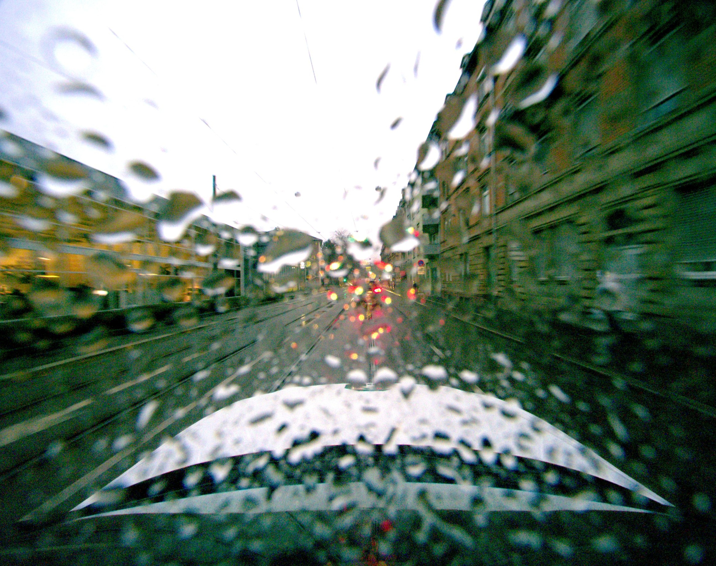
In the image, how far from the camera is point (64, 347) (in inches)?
277

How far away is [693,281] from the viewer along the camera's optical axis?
562cm

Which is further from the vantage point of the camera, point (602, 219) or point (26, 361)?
point (602, 219)

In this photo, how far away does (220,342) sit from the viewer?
23.8 feet

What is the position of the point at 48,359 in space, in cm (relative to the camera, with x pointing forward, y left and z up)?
(684, 803, -198)

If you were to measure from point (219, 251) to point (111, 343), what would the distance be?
21794 mm

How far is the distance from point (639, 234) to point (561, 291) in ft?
10.7

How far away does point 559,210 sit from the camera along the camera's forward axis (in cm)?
934

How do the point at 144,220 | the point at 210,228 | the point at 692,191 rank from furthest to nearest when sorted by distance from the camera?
the point at 210,228 → the point at 144,220 → the point at 692,191

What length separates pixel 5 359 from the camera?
234 inches

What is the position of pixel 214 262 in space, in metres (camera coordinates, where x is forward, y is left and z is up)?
(22.59, 12.51, 1.56)

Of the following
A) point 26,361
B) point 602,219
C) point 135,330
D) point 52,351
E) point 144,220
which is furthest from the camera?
point 144,220

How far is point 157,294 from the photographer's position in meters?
17.9

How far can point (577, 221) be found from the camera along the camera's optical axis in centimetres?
841

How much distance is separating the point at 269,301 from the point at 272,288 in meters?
15.5

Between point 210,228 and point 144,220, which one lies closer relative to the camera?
point 144,220

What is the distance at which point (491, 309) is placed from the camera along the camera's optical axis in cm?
906

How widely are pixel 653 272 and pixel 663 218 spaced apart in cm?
122

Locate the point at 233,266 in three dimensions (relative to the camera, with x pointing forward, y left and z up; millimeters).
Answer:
(26597, 12867, 1475)

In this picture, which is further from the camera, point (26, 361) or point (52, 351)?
point (52, 351)

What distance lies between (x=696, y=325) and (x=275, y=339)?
372 inches

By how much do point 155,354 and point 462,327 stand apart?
8.55 meters

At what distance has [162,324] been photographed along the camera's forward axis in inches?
411
